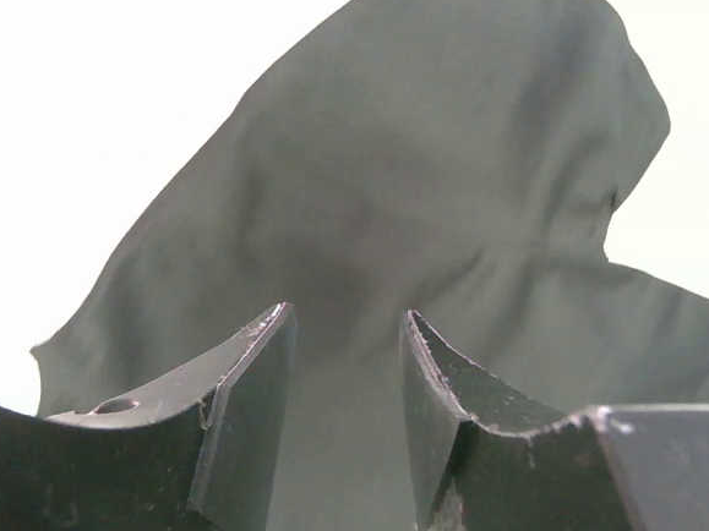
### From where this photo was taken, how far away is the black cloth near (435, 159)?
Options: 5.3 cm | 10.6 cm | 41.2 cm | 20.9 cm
20.9 cm

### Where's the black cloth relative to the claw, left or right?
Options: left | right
right

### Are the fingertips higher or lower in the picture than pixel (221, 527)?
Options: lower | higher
higher

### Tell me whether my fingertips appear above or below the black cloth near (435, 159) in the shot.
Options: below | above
below

